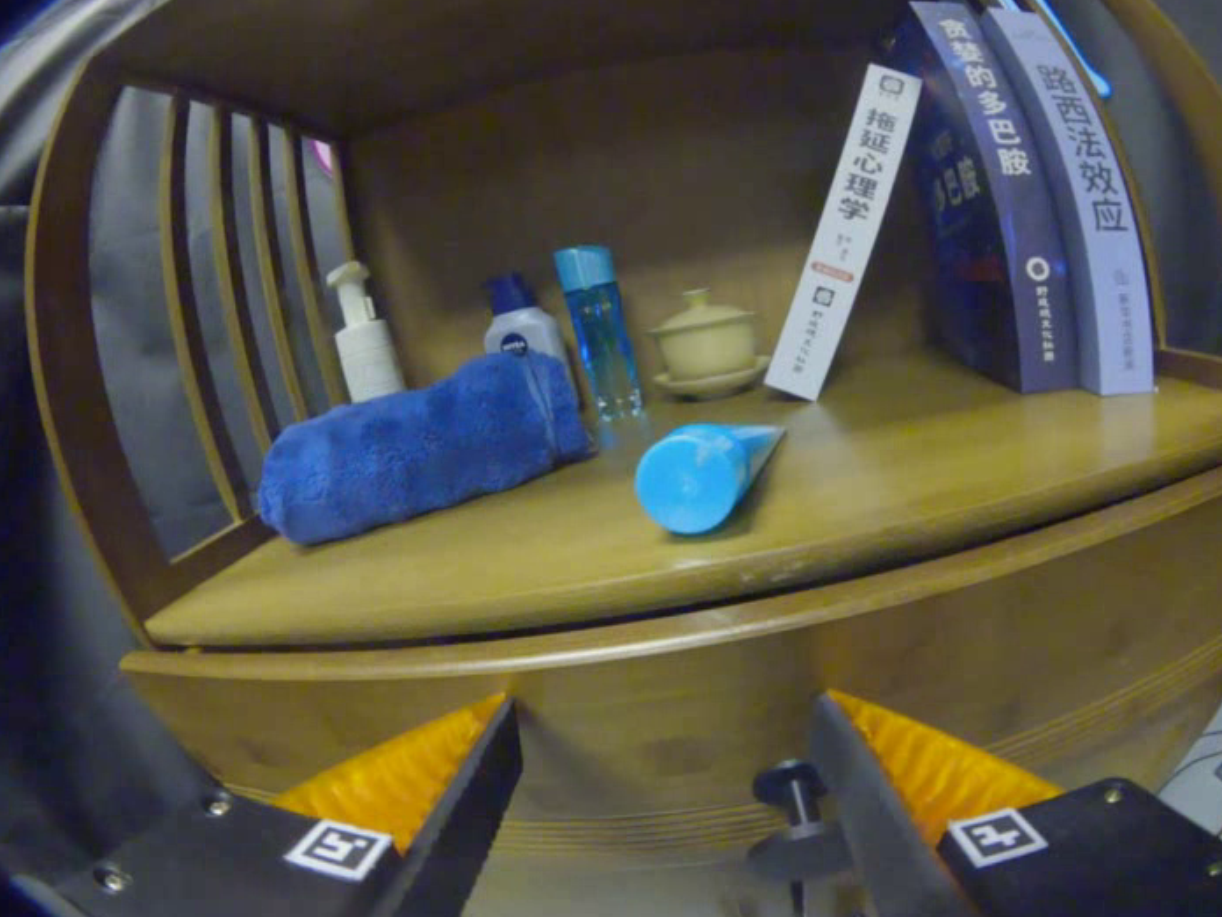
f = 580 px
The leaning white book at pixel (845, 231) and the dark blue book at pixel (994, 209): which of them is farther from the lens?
The leaning white book.

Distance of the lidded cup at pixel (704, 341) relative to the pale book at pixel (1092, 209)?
26.3 centimetres.

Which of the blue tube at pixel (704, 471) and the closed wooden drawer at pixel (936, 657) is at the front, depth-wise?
The closed wooden drawer.

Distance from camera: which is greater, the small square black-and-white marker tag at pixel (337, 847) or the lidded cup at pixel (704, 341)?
The lidded cup.

